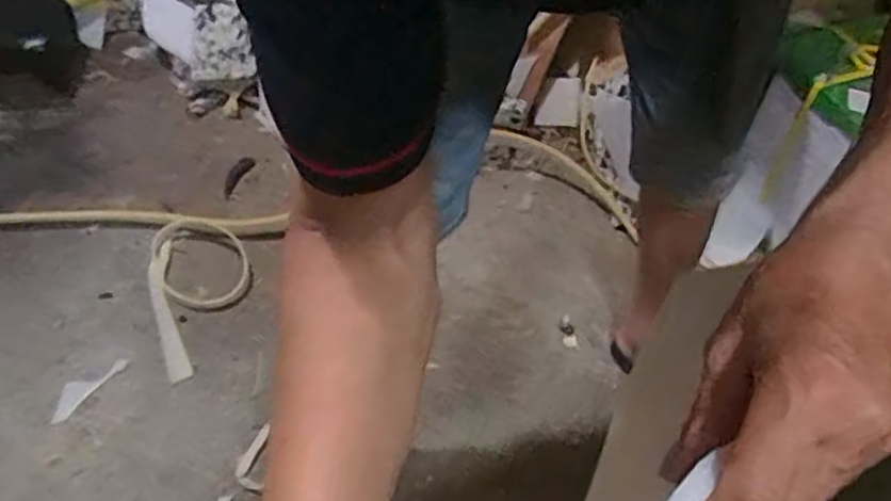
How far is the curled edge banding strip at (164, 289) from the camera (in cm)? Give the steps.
Edges: (158, 230), (191, 377)
Actual span ≈ 25.5 cm
Apparent span = √((191 − 158)² + (377 − 230)²) = 151 px
Focal length ≈ 740 px
Depth = focal length × actual span ÷ apparent span = 740 × 25.5 ÷ 151 = 125.0 cm
